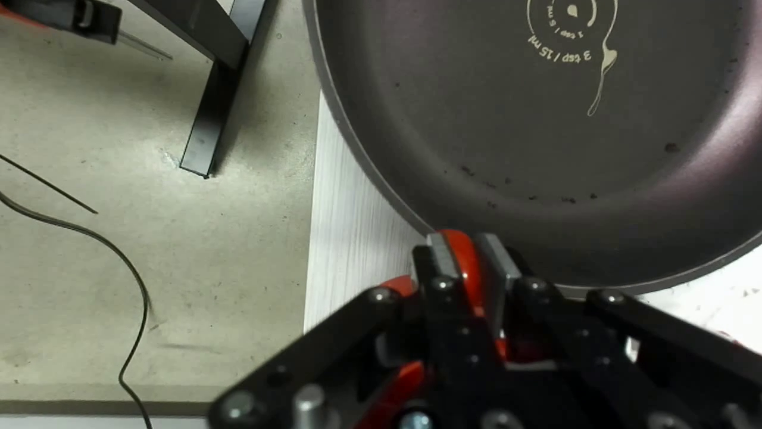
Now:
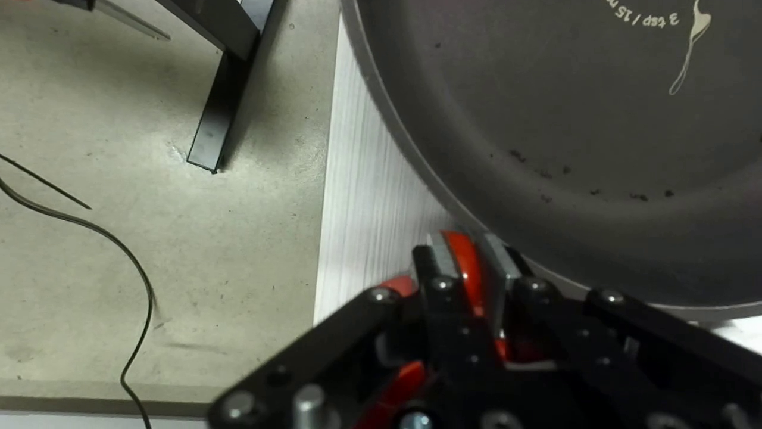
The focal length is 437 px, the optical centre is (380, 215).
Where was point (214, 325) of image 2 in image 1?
[208, 325]
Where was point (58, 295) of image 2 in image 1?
[54, 300]
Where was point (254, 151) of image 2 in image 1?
[245, 156]
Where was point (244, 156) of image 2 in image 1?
[236, 161]
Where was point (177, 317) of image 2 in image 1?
[172, 318]
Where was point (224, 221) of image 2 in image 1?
[217, 225]
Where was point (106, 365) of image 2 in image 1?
[103, 367]
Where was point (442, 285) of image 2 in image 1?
on the gripper
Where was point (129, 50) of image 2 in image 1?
[121, 61]
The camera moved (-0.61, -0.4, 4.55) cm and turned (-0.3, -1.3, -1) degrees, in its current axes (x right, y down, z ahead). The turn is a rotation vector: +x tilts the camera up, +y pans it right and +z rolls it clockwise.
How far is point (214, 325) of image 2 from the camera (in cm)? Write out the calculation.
Same point in image 1: (208, 325)
Lens distortion: small
With the camera's turn undone = (208, 325) rotated by (0.3, 1.3, 1) degrees = (218, 319)
Shift in y = 319 - 325 = -6 px, too small to triangulate
Estimated depth ≈ 112.7 cm
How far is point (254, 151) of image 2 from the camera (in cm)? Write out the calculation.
Same point in image 1: (245, 156)
Lens distortion: small
With the camera's turn undone = (245, 156) rotated by (0.3, 1.3, 1) degrees = (257, 152)
Shift in x = 257 - 254 = 3 px, too small to triangulate
Estimated depth ≈ 107.8 cm
